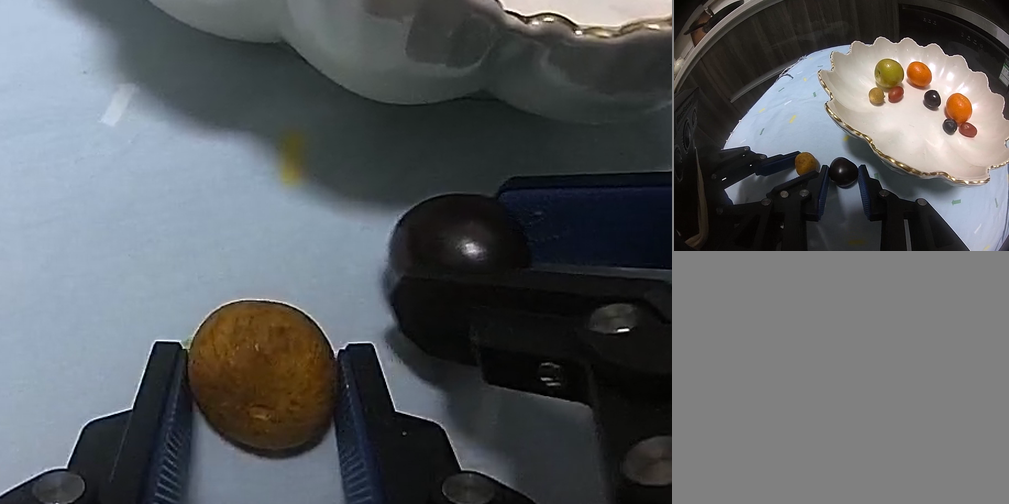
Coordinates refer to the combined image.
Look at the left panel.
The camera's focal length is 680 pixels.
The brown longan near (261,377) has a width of 0.025 m.
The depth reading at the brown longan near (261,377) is 0.107 m.
